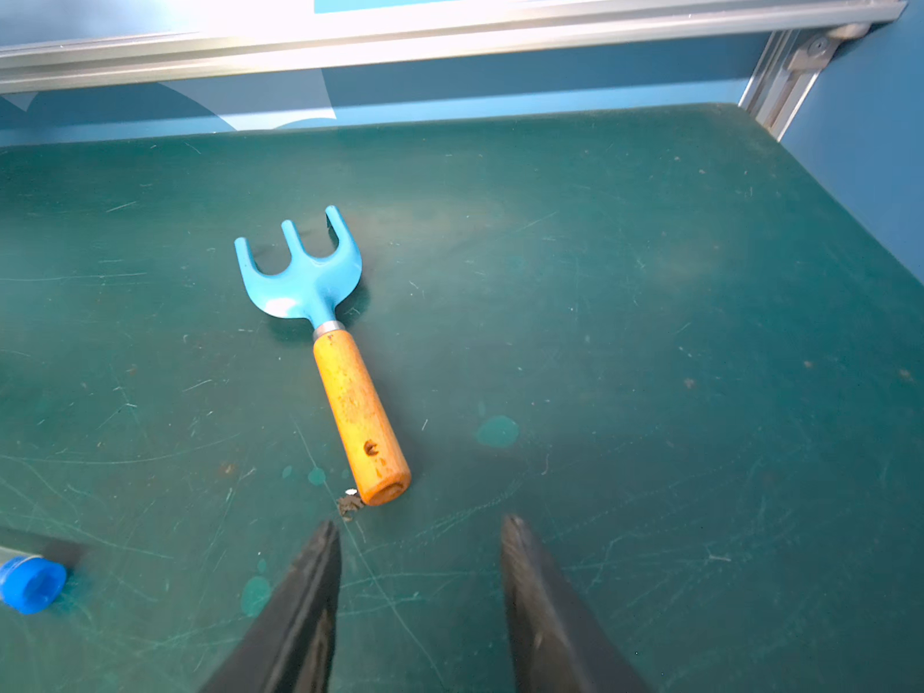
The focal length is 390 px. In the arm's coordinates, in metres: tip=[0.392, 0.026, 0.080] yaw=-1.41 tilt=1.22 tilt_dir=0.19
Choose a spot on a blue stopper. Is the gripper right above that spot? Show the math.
Blue stopper: at (28, 581)
Where the gripper would land: (428, 603)
Error right in the picture ≈ -0.151 m
Error up in the picture ≈ 0.005 m
Picture right, in the arm's axes = (cos(yaw), sin(yaw)) = (cos(-1.41), sin(-1.41)) = (0.160, -0.987)
Picture up, in the arm's axes = (-sin(yaw), cos(yaw)) = (0.987, 0.160)
Move = error right × picture right + error up × picture up = -0.151 × (0.160, -0.987) + 0.005 × (0.987, 0.160) = (-0.019, 0.150) m
Goal = tip + move = (0.392, 0.026) + (-0.019, 0.150) = (0.373, 0.176) m
Length of the move = √((-0.019)² + 0.150²) = 0.151 m
Lined up (within 0.02 m)? 0.151 ≥ 0.02, so no
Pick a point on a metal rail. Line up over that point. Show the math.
Metal rail: at (464, 27)
Where the gripper would land: (428, 603)
Error right in the picture ≈ 0.042 m
Error up in the picture ≈ 0.356 m
Picture right, in the arm's axes = (cos(yaw), sin(yaw)) = (cos(-1.41), sin(-1.41)) = (0.160, -0.987)
Picture up, in the arm's axes = (-sin(yaw), cos(yaw)) = (0.987, 0.160)
Move = error right × picture right + error up × picture up = 0.042 × (0.160, -0.987) + 0.356 × (0.987, 0.160) = (0.358, 0.016) m
Goal = tip + move = (0.392, 0.026) + (0.358, 0.016) = (0.750, 0.042) m
Length of the move = √(0.358² + 0.016²) = 0.358 m
Lined up to begin with (within 0.02 m)? 0.358 ≥ 0.02, so no
